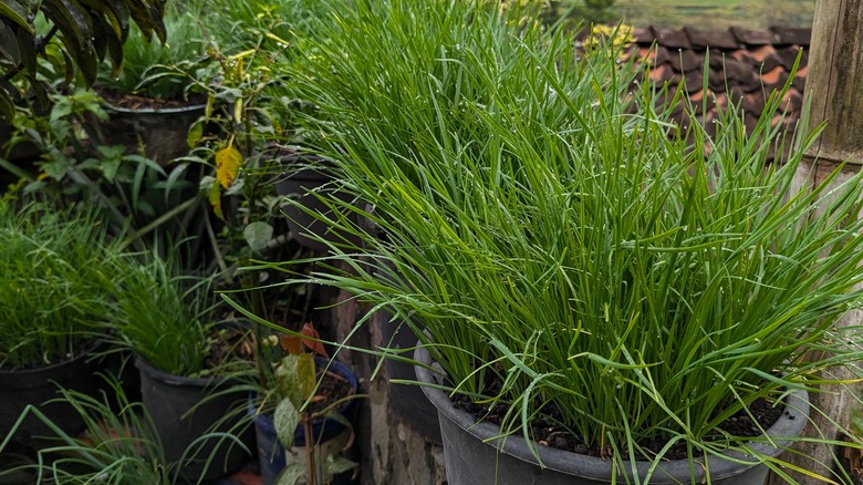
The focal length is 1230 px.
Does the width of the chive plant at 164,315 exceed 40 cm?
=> No
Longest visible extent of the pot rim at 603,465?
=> Approx. 29 cm
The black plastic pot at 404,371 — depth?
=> Approx. 140 cm
